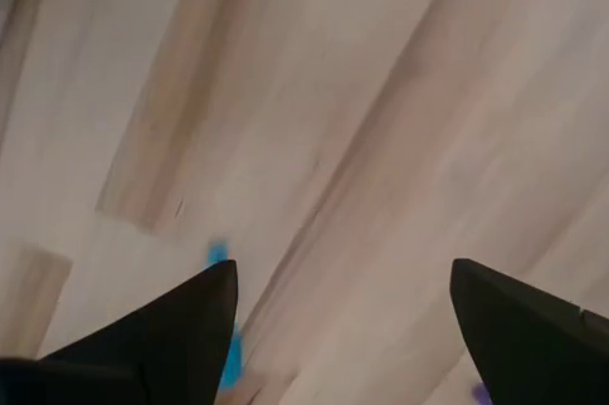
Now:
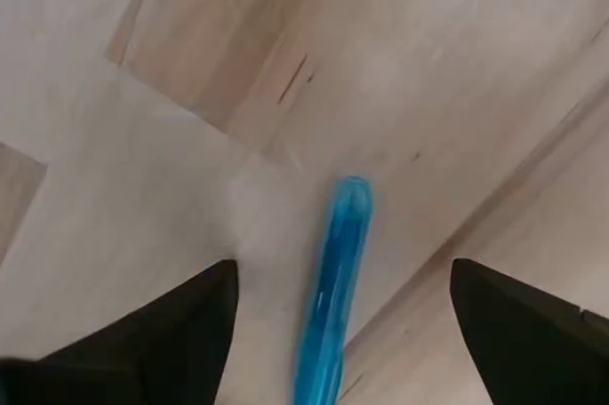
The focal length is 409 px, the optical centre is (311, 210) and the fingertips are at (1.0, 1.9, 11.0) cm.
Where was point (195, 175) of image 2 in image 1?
[142, 256]
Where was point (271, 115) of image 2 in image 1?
[172, 223]
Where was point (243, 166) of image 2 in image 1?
[164, 248]
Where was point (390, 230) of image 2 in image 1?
[247, 261]
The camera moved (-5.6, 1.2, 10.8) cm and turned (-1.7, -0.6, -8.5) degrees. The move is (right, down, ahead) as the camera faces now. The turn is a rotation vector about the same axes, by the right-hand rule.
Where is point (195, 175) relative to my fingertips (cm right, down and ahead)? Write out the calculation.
In image 1: (142, 256)
Lens distortion: small
Corrected for the turn = (142, 256) rotated by (1.7, 0.6, 8.5) degrees = (143, 219)
Shift in x = 143 − 195 = -52 px
Pixels from centre = 143 − 311 = -168 px
Depth = (focal length × move right − pixels from centre × move ahead) ÷ shift = (409 × (-5.6) − (-168) × 10.8) ÷ (-52) = (-2290.4 − (-1814.4)) ÷ (-52) = -476 ÷ (-52) = 9.2 cm
Right of the camera = (x − centre x) × depth ÷ focal length = (195 − 311) × 9.2 ÷ 409 = -2.6 cm
Down from the camera = (y − centre y) × depth ÷ focal length = (175 − 210) × 9.2 ÷ 409 = -0.8 cm
Offset = (right, down, depth) − fingertips = (-2.6, -0.8, 9.2) − (1.0, 1.9, 11.0) = (-3.6, -2.7, -1.8) cm
Between the fingers? no
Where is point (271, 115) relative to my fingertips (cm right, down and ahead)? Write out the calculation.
In image 1: (172, 223)
Lens distortion: small
Corrected for the turn = (172, 223) rotated by (1.7, 0.6, 8.5) degrees = (177, 191)
Shift in x = 177 − 271 = -94 px
Pixels from centre = 177 − 311 = -134 px
Depth = (focal length × move right − pixels from centre × move ahead) ÷ shift = (409 × (-5.6) − (-134) × 10.8) ÷ (-94) = (-2290.4 − (-1447.2)) ÷ (-94) = -843.2 ÷ (-94) = 9.0 cm
Right of the camera = (x − centre x) × depth ÷ focal length = (271 − 311) × 9.0 ÷ 409 = -0.9 cm
Down from the camera = (y − centre y) × depth ÷ focal length = (115 − 210) × 9.0 ÷ 409 = -2.1 cm
Offset = (right, down, depth) − fingertips = (-0.9, -2.1, 9.0) − (1.0, 1.9, 11.0) = (-1.9, -4.0, -2.0) cm
Between the fingers? no
